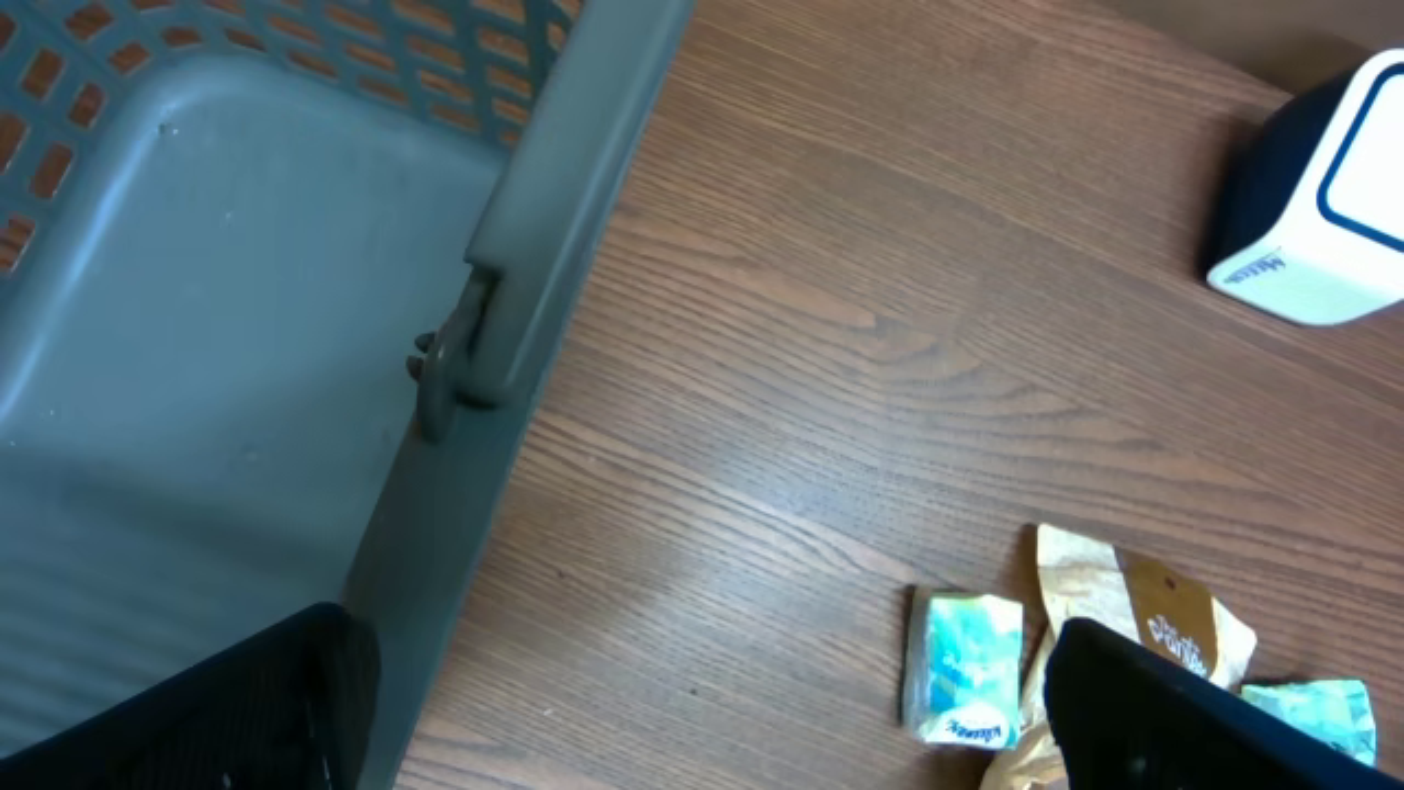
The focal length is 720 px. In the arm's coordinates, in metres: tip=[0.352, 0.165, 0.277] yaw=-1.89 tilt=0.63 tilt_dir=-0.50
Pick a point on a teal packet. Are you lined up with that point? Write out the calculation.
Teal packet: at (968, 626)
Going straight down, the gripper lands at: (633, 546)
Offset right in the picture ≈ 0.167 m
Offset up in the picture ≈ -0.037 m
Picture right, in the arm's axes = (cos(yaw), sin(yaw)) = (cos(-1.89), sin(-1.89)) = (-0.314, -0.949)
Picture up, in the arm's axes = (-sin(yaw), cos(yaw)) = (0.949, -0.314)
Move = offset right * picture right + offset up * picture up = 0.167 * (-0.314, -0.949) + (-0.037) * (0.949, -0.314) = (-0.088, -0.147) m
New position = tip + move = (0.352, 0.165) + (-0.088, -0.147) = (0.264, 0.018) m
Distance to move = sqrt((-0.088)^2 + (-0.147)^2) = 0.171 m
Lined up (within 0.02 m)? 0.171 >= 0.02, so no
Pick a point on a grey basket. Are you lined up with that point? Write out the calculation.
Grey basket: at (270, 152)
Going straight down, the gripper lands at: (633, 546)
Offset right in the picture ≈ -0.184 m
Offset up in the picture ≈ 0.190 m
Picture right, in the arm's axes = (cos(yaw), sin(yaw)) = (cos(-1.89), sin(-1.89)) = (-0.314, -0.949)
Picture up, in the arm's axes = (-sin(yaw), cos(yaw)) = (0.949, -0.314)
Move = offset right * picture right + offset up * picture up = -0.184 * (-0.314, -0.949) + 0.190 * (0.949, -0.314) = (0.238, 0.115) m
New position = tip + move = (0.352, 0.165) + (0.238, 0.115) = (0.590, 0.280) m
Distance to move = sqrt(0.238^2 + 0.115^2) = 0.264 m
Lined up (within 0.02 m)? 0.264 >= 0.02, so no
